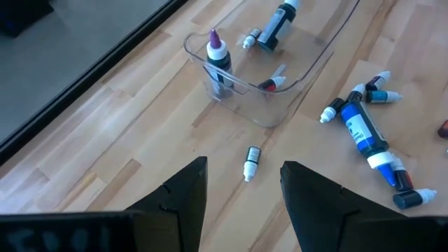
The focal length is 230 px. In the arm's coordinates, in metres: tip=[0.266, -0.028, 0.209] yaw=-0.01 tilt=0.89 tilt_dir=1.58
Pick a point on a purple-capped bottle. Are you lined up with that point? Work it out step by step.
Purple-capped bottle: pixel (218, 59)
Where the gripper would land if lowered straight down: (238, 227)
Error right in the image ≈ -0.023 m
Error up in the image ≈ 0.191 m
Image right, in the arm's axes = (cos(yaw), sin(yaw)) = (cos(-0.01), sin(-0.01)) = (1.000, -0.010)
Image up, in the arm's axes = (-sin(yaw), cos(yaw)) = (0.010, 1.000)
Move = error right · image right + error up · image up = -0.023 · (1.000, -0.010) + 0.191 · (0.010, 1.000) = (-0.021, 0.191) m
New position = tip + move = (0.266, -0.028) + (-0.021, 0.191) = (0.245, 0.163) m
Distance to move = √((-0.021)² + 0.191²) = 0.192 m
Lined up (within 0.02 m)? 0.192 ≥ 0.02, so no
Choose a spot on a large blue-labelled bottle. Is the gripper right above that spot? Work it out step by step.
Large blue-labelled bottle: pixel (360, 126)
Where the gripper would land if lowered straight down: (238, 227)
Error right in the image ≈ 0.170 m
Error up in the image ≈ 0.121 m
Image right, in the arm's axes = (cos(yaw), sin(yaw)) = (cos(-0.01), sin(-0.01)) = (1.000, -0.010)
Image up, in the arm's axes = (-sin(yaw), cos(yaw)) = (0.010, 1.000)
Move = error right · image right + error up · image up = 0.170 · (1.000, -0.010) + 0.121 · (0.010, 1.000) = (0.171, 0.119) m
New position = tip + move = (0.266, -0.028) + (0.171, 0.119) = (0.437, 0.091) m
Distance to move = √(0.171² + 0.119²) = 0.208 m
Lined up (within 0.02 m)? 0.208 ≥ 0.02, so no
